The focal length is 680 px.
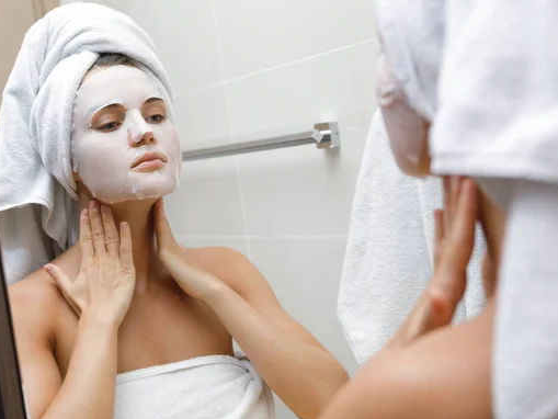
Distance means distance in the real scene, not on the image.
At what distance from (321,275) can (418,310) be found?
1.97 ft

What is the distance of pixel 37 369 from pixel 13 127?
304 mm

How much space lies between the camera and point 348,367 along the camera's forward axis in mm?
969

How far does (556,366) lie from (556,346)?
0.01 metres

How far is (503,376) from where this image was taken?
36 cm

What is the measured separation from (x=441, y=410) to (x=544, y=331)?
0.08 metres

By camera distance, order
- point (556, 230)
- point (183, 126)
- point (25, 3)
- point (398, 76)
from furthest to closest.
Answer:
point (183, 126), point (25, 3), point (398, 76), point (556, 230)

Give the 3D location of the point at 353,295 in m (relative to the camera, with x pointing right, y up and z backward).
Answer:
(0.10, -0.11, -0.87)

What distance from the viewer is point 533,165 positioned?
351 millimetres

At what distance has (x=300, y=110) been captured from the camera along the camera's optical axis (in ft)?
3.53

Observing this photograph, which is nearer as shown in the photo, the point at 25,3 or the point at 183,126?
the point at 25,3

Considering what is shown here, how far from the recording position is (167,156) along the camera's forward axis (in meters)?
0.83

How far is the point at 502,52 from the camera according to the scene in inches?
14.5

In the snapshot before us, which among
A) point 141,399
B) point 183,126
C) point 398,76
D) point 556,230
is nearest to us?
point 556,230

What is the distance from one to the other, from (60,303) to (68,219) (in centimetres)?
13

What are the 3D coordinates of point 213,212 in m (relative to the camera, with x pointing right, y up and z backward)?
(-0.12, 0.00, -1.20)

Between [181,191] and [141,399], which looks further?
[181,191]

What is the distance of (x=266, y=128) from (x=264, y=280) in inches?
10.4

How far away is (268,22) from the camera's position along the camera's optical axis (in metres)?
1.09

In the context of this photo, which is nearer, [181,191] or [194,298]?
[194,298]

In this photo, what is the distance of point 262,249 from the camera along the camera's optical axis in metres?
1.16

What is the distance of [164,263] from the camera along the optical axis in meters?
0.91

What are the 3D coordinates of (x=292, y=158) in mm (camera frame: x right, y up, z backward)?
(21, 82, -1094)
